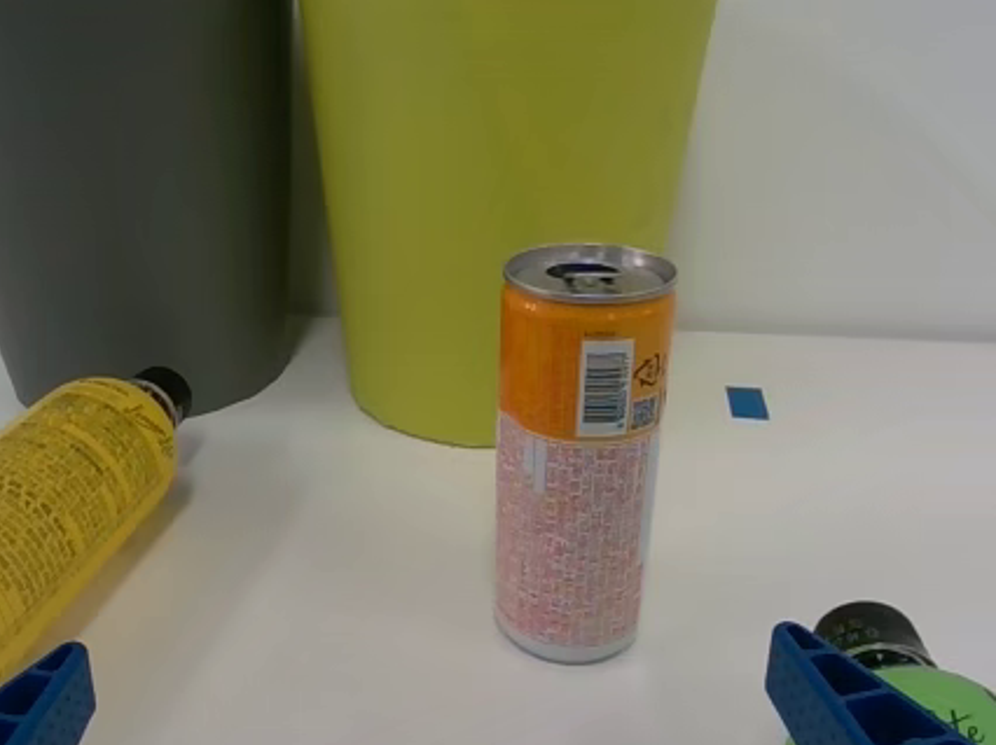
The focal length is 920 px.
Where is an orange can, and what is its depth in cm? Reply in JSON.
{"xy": [583, 451], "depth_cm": 27.2}
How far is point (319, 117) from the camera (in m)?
0.42
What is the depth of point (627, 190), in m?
0.40
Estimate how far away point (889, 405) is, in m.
0.48
